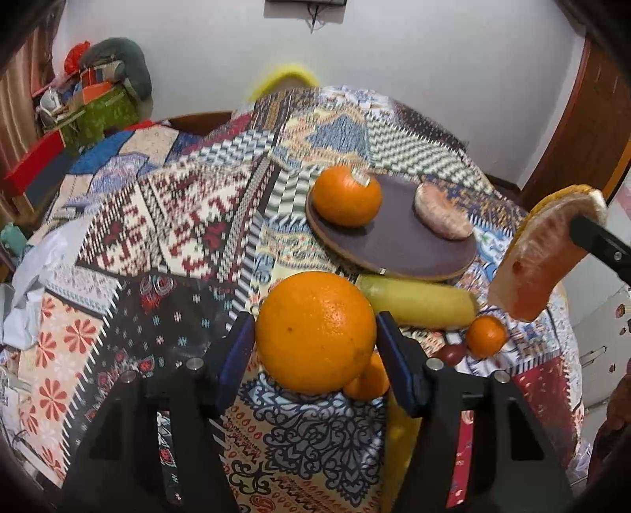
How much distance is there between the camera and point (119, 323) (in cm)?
15.6

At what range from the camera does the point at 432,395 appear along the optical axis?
2.38 inches

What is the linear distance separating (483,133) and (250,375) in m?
2.004

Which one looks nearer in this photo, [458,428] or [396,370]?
[458,428]

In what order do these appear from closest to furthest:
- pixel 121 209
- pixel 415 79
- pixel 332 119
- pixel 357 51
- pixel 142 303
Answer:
pixel 142 303
pixel 121 209
pixel 332 119
pixel 357 51
pixel 415 79

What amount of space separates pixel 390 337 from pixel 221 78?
1.503m

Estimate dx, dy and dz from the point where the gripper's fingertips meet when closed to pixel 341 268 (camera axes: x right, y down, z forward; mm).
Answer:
(22, -23, 80)

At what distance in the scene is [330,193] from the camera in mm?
211

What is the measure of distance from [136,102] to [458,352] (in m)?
1.788

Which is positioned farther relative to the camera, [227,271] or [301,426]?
[227,271]

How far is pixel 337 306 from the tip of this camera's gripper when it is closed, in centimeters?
3.1

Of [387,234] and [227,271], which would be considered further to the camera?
[387,234]

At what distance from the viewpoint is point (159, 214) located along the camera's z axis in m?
0.229

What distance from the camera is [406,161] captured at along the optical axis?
1.275 ft

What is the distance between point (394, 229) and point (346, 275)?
8.4 centimetres

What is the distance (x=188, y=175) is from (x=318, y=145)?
0.672 ft

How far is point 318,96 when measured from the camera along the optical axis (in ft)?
1.570

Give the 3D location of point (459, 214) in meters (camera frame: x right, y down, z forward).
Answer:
(0.168, -0.047, 0.248)

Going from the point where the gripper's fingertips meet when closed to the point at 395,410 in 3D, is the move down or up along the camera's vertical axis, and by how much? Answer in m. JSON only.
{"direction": "down", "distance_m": 0.059}

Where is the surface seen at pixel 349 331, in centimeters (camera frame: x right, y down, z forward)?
(1.4, 3.3, 9.9)

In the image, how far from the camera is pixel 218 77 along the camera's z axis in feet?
3.349

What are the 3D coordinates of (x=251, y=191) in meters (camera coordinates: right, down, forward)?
(-0.067, -0.065, 0.240)

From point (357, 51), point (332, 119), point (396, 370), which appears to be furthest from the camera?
point (357, 51)

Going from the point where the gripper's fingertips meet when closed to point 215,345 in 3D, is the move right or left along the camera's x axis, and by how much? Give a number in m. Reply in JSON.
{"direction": "left", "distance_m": 0.041}

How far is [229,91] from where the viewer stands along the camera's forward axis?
1104 millimetres

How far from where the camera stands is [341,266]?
212mm

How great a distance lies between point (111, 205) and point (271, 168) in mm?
216
